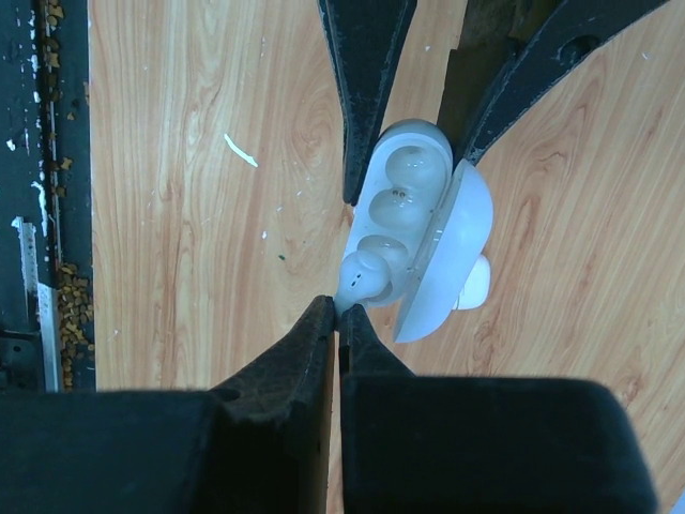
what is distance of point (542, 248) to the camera 41.5 cm
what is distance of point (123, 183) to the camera 36.4 cm
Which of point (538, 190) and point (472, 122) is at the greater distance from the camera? Point (538, 190)
